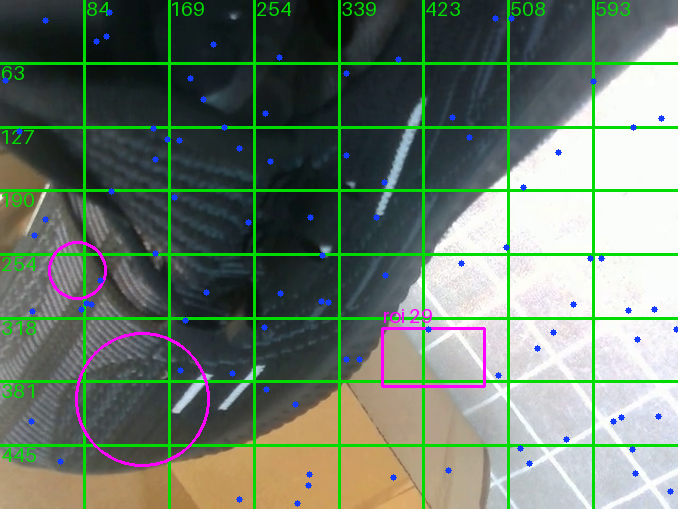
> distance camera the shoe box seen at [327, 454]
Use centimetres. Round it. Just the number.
42
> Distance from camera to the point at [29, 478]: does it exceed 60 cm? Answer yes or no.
No.
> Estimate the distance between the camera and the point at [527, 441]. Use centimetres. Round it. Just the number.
41
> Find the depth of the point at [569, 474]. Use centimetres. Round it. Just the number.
40
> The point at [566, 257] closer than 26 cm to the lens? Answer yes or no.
No.
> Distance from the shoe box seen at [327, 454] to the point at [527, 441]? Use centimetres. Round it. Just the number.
13
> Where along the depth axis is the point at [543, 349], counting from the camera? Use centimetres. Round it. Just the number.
39
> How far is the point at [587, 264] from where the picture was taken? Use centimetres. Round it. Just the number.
38
